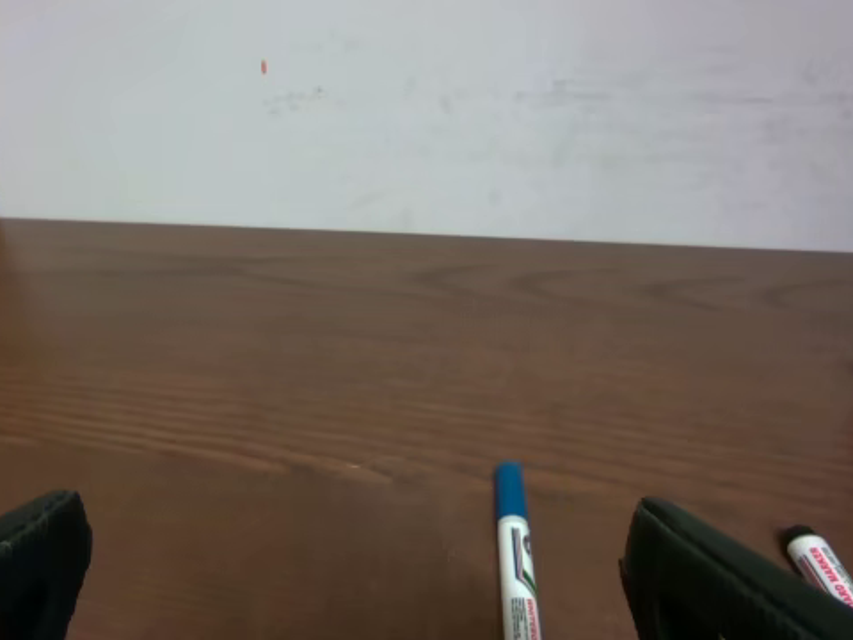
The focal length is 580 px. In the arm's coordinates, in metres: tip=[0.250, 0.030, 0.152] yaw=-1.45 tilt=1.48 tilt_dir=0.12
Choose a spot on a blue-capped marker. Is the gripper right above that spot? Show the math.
Blue-capped marker: at (514, 543)
Spot straight below the gripper: below the image
Gap right in the image ≈ 0.073 m
Gap up in the image ≈ 0.110 m
Image right, in the arm's axes = (cos(yaw), sin(yaw)) = (cos(-1.45), sin(-1.45)) = (0.121, -0.993)
Image up, in the arm's axes = (-sin(yaw), cos(yaw)) = (0.993, 0.121)
Move = gap right * image right + gap up * image up = 0.073 * (0.121, -0.993) + 0.110 * (0.993, 0.121) = (0.118, -0.059) m
Target = tip + move = (0.250, 0.030) + (0.118, -0.059) = (0.368, -0.029) m
Distance to move = sqrt(0.118^2 + (-0.059)^2) = 0.132 m
Lined up (within 0.02 m)? 0.132 >= 0.02, so no
